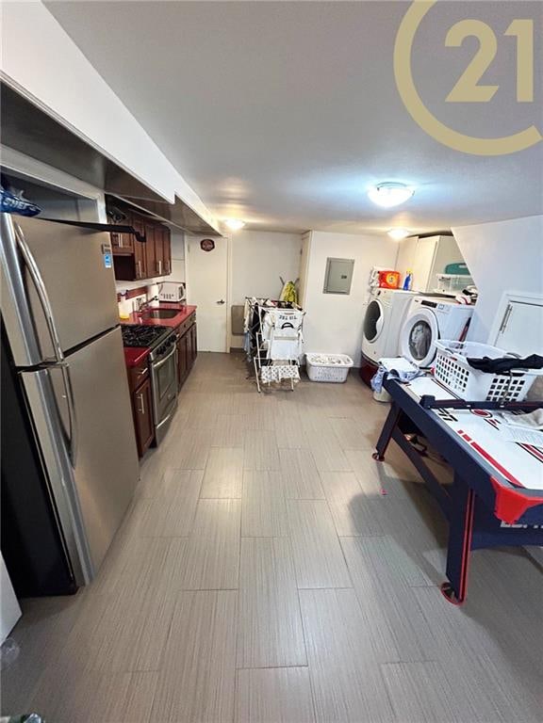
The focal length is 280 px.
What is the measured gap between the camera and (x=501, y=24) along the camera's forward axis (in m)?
0.67

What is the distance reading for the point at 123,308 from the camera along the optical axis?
10.7 feet

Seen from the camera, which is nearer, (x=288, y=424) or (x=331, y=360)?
(x=288, y=424)

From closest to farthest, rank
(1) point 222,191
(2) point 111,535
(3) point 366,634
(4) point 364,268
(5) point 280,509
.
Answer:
(3) point 366,634, (2) point 111,535, (5) point 280,509, (1) point 222,191, (4) point 364,268

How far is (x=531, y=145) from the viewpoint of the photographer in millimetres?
1208

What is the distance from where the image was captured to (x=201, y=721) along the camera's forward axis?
3.49 feet

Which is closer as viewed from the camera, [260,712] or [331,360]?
[260,712]

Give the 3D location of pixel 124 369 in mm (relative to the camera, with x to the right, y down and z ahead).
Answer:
(-961, 53, 1843)

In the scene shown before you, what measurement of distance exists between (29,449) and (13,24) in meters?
1.35

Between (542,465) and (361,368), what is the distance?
3413mm

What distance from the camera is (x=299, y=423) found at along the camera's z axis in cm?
319

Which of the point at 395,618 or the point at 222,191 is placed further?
the point at 222,191

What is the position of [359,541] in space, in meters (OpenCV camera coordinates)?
(0.57, 1.17, 1.82)

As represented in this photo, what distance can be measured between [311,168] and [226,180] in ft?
2.45

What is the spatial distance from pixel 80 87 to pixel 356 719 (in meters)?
2.52

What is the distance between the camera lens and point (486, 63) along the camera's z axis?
0.78m

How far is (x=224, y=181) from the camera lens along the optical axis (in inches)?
85.0

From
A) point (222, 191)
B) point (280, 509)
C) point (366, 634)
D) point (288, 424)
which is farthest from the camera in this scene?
point (288, 424)

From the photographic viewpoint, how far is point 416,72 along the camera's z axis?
0.85m

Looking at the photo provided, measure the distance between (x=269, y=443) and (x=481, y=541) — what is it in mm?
1710

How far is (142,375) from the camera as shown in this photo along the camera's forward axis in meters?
2.30

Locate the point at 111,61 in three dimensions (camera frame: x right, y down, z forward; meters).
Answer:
(-0.53, -0.99, 0.93)

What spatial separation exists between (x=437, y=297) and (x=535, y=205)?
1.40 metres
